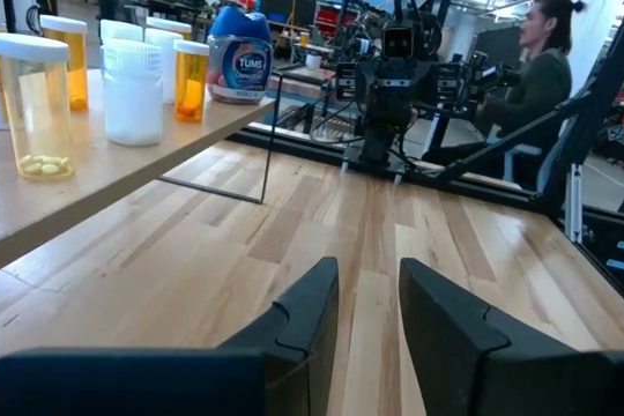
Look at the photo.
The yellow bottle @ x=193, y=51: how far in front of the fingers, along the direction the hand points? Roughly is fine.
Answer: 21 centimetres.
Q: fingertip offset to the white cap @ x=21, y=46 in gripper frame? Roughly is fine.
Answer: 14 centimetres to the left, 7 centimetres up, 7 centimetres forward.
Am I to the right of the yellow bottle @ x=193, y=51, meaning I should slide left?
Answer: Yes.
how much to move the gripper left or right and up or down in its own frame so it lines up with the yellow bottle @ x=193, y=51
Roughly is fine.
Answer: 12 centimetres to the left, 7 centimetres up.
